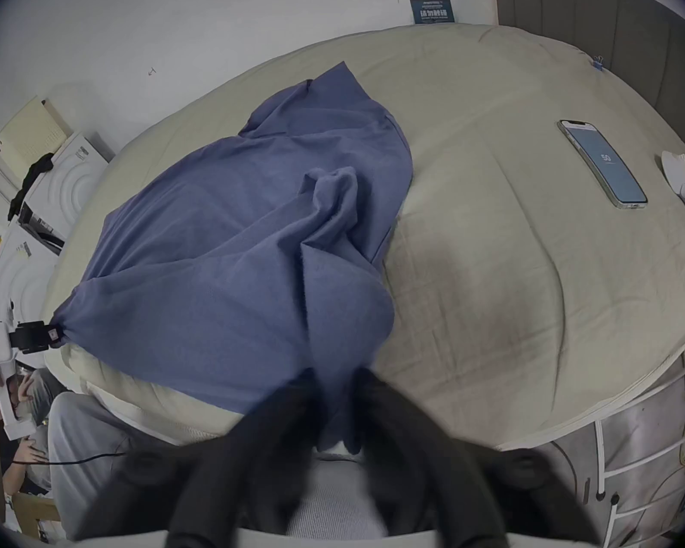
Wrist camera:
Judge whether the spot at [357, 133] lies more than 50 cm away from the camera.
No
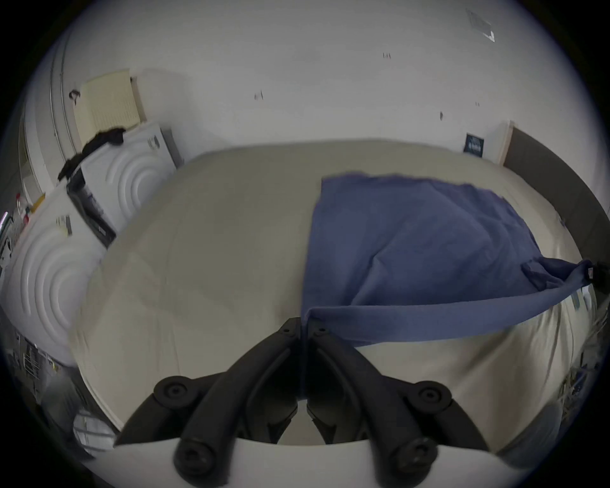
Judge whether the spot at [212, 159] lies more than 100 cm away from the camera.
No
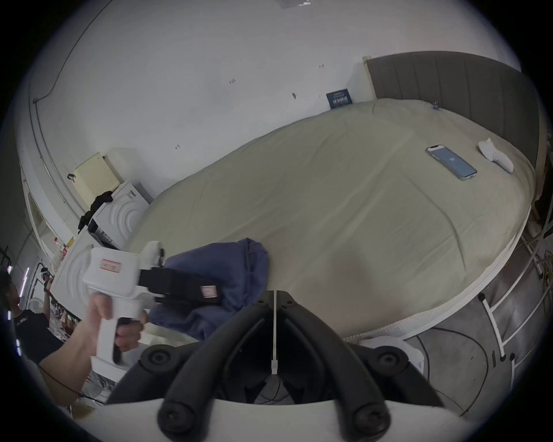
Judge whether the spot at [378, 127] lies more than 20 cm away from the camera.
Yes
